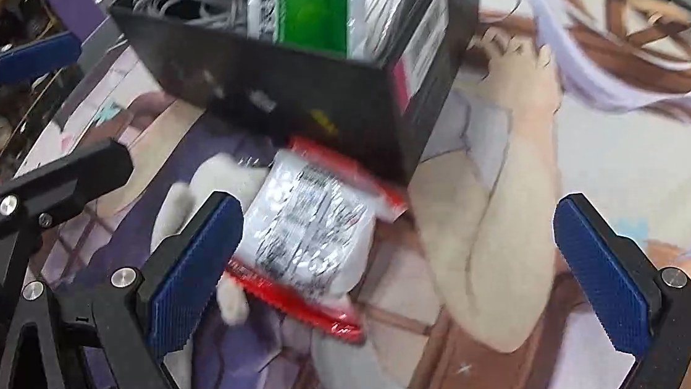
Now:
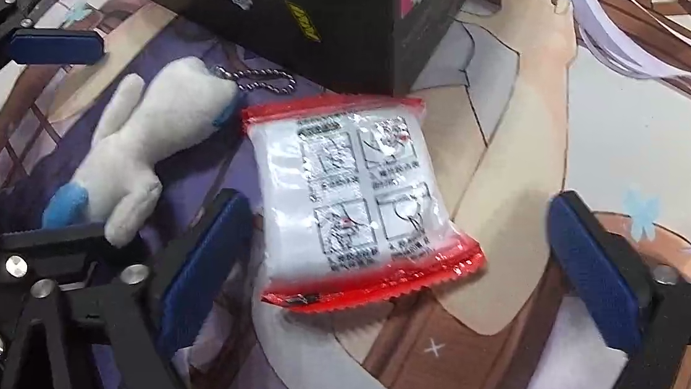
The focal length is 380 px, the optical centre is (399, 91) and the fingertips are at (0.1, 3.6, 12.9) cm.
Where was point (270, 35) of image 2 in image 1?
[294, 130]
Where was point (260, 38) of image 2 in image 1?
[285, 131]
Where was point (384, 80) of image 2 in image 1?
[396, 165]
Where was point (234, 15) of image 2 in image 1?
[259, 115]
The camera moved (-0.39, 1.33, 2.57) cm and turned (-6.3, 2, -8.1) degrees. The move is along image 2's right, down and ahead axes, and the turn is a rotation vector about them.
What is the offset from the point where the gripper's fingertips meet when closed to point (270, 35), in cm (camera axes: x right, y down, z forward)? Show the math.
Same point in image 1: (294, 130)
Lens distortion: too large to triangulate
Estimated depth ≈ 13.5 cm
Right of the camera ≈ -4.8 cm
Down from the camera ≈ -2.1 cm
Offset = (right, down, depth) - fingertips = (-4.8, -2.1, 13.5) - (0.1, 3.6, 12.9) = (-4.9, -5.7, 0.6) cm
If I closed now, would that point be between the fingertips? no
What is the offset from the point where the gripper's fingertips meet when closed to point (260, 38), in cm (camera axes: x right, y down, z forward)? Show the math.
Same point in image 1: (285, 131)
Lens distortion: too large to triangulate
Estimated depth ≈ 14.1 cm
Right of the camera ≈ -5.5 cm
Down from the camera ≈ -2.1 cm
Offset = (right, down, depth) - fingertips = (-5.5, -2.1, 14.1) - (0.1, 3.6, 12.9) = (-5.6, -5.7, 1.2) cm
If I closed now, would that point be between the fingertips? no
